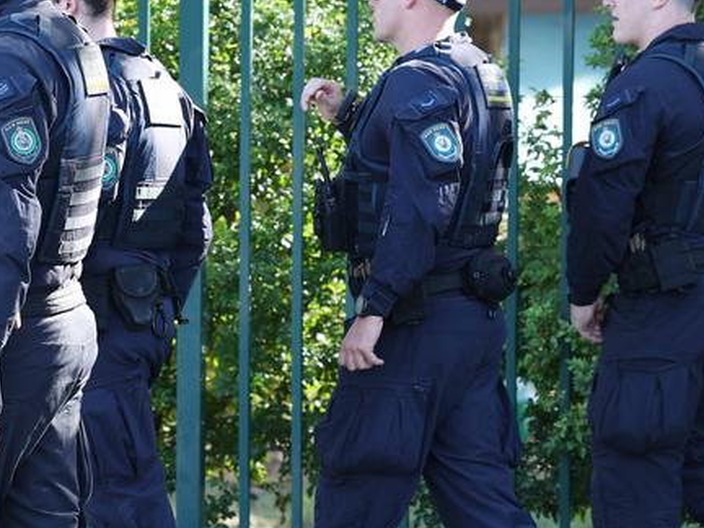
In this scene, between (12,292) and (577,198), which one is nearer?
(12,292)

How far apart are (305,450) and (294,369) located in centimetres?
88

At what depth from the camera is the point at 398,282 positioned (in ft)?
27.7

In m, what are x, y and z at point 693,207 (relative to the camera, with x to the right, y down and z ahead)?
(0.90, -0.15, 9.19)

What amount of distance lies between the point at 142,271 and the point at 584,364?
1.91 metres

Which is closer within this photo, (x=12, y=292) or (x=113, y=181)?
(x=12, y=292)

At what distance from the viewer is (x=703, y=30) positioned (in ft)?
30.8

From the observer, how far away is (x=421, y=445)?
867cm

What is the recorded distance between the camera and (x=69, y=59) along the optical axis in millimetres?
7474

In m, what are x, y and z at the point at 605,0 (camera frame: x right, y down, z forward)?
(0.72, -0.75, 9.97)

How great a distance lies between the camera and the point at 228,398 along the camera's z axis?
11580 mm

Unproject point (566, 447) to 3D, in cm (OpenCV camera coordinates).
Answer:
(63, 54, 1034)

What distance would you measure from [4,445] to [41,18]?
928 millimetres

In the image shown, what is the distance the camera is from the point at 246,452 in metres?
10.5

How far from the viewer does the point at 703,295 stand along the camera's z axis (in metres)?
9.22

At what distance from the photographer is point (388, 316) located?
867 centimetres

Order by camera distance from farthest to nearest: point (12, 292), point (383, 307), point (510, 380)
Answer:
point (510, 380) > point (383, 307) > point (12, 292)

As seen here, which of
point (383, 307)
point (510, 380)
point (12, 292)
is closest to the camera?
point (12, 292)

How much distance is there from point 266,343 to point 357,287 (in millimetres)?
2259

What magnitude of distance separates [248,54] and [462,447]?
6.74 ft

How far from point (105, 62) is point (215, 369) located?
309 cm

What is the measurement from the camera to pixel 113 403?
28.5ft

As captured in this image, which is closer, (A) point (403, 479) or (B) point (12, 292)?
(B) point (12, 292)
